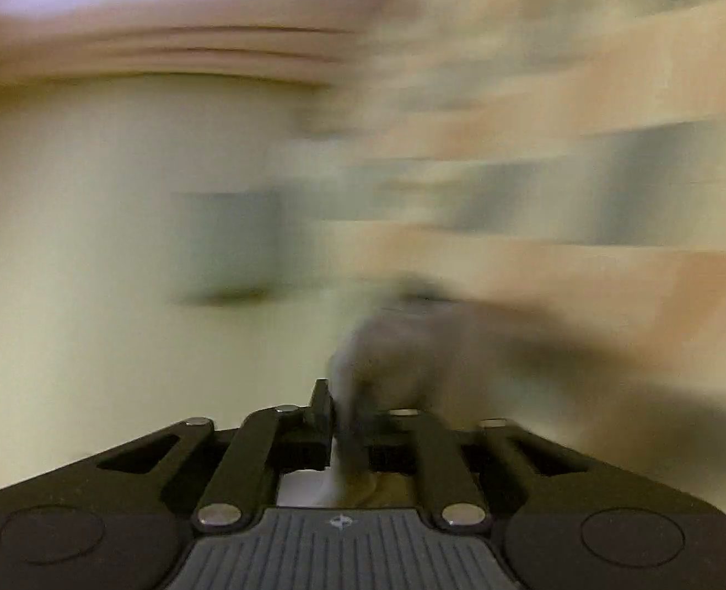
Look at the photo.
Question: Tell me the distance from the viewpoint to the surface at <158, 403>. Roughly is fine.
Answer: From where the picture was taken, the surface at <158, 403> is about 43 in away.

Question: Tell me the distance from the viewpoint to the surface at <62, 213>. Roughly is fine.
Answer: From where the picture was taken, the surface at <62, 213> is about 48 in away.

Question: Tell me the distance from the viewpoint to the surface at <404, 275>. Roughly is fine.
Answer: From where the picture was taken, the surface at <404, 275> is about 27 in away.

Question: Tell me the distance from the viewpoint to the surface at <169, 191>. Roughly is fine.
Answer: From where the picture was taken, the surface at <169, 191> is about 54 in away.

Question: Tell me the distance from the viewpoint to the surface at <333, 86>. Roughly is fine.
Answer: From where the picture was taken, the surface at <333, 86> is about 68 in away.

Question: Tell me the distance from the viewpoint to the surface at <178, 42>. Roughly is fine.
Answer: From where the picture was taken, the surface at <178, 42> is about 56 in away.

